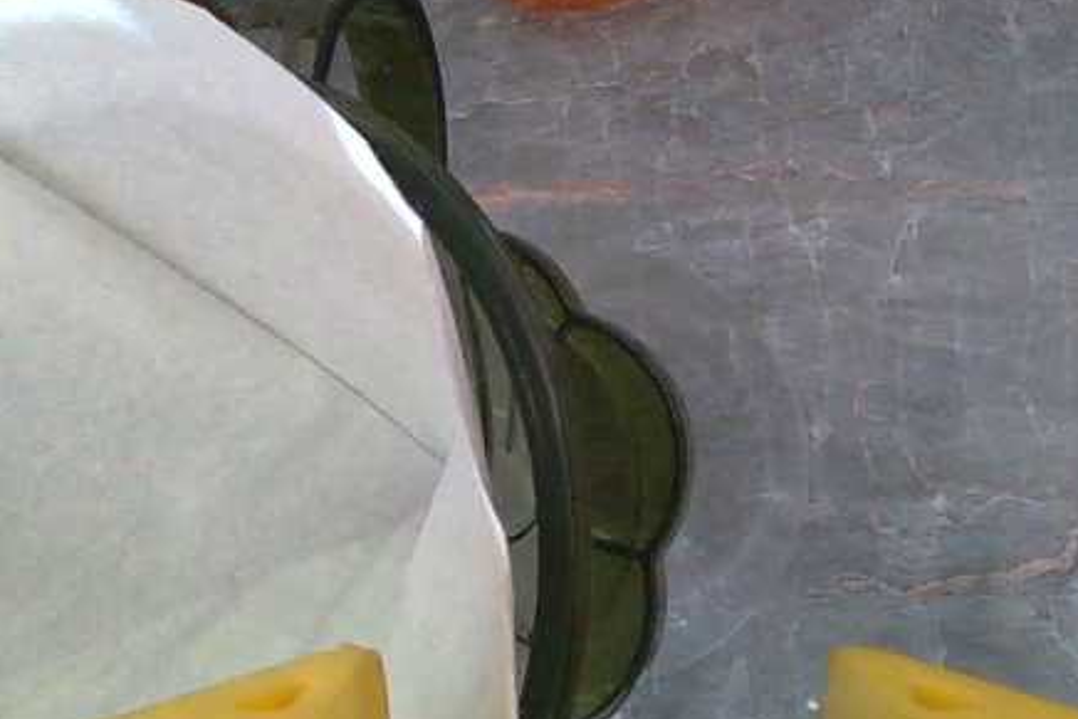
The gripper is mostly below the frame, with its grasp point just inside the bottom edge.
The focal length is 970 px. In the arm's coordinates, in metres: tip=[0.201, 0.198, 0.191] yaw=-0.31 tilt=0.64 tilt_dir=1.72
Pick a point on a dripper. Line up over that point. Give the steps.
Dripper: at (604, 463)
Spot straight below the gripper: (810, 530)
Error right in the image ≈ -0.021 m
Error up in the image ≈ 0.020 m
Image right, in the arm's axes = (cos(yaw), sin(yaw)) = (cos(-0.31), sin(-0.31)) = (0.952, -0.305)
Image up, in the arm's axes = (-sin(yaw), cos(yaw)) = (0.305, 0.952)
Move = error right · image right + error up · image up = -0.021 · (0.952, -0.305) + 0.020 · (0.305, 0.952) = (-0.014, 0.025) m
New position = tip + move = (0.201, 0.198) + (-0.014, 0.025) = (0.187, 0.223) m
Length of the move = √((-0.014)² + 0.025²) = 0.029 m
Lined up before moving (within 0.02 m)? 0.029 ≥ 0.02, so no
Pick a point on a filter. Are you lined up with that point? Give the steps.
Filter: at (97, 364)
Spot straight below the gripper: (810, 530)
Error right in the image ≈ -0.068 m
Error up in the image ≈ 0.034 m
Image right, in the arm's axes = (cos(yaw), sin(yaw)) = (cos(-0.31), sin(-0.31)) = (0.952, -0.305)
Image up, in the arm's axes = (-sin(yaw), cos(yaw)) = (0.305, 0.952)
Move = error right · image right + error up · image up = -0.068 · (0.952, -0.305) + 0.034 · (0.305, 0.952) = (-0.054, 0.053) m
New position = tip + move = (0.201, 0.198) + (-0.054, 0.053) = (0.147, 0.251) m
Length of the move = √((-0.054)² + 0.053²) = 0.076 m
Lined up (within 0.02 m)? 0.076 ≥ 0.02, so no
